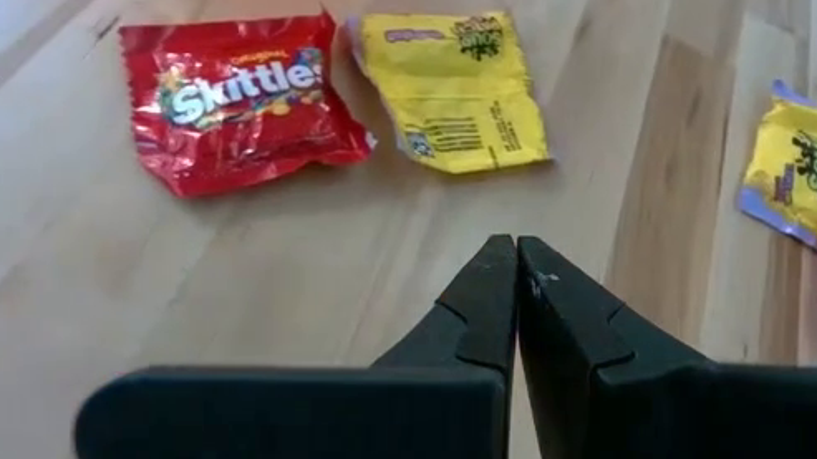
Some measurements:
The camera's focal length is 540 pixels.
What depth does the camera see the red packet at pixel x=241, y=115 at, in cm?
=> 18.6
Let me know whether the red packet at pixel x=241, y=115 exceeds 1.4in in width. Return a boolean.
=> true
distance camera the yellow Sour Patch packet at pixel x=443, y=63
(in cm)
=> 22.0
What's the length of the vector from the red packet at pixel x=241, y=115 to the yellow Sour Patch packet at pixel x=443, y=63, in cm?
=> 8.0
